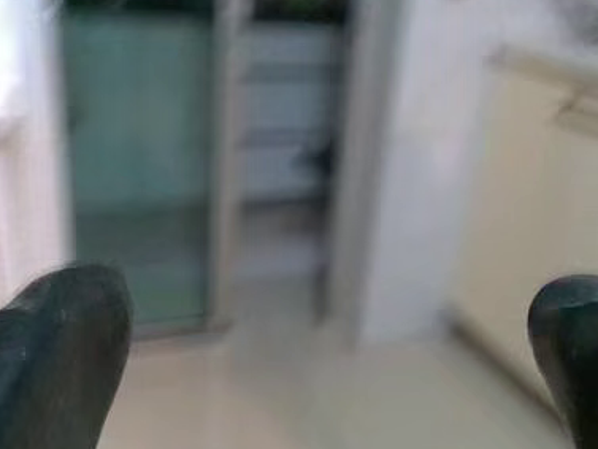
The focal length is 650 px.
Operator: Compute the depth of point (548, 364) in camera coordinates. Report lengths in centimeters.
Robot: The depth is 9.8 cm.
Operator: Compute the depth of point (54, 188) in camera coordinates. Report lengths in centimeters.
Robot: The depth is 107.0 cm.
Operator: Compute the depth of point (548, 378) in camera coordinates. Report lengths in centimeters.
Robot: The depth is 9.9 cm.
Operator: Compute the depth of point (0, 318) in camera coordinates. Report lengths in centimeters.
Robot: The depth is 7.6 cm.
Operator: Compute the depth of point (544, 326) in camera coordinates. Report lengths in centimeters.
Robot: The depth is 9.9 cm.
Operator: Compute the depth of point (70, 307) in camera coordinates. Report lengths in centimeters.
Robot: The depth is 8.0 cm.
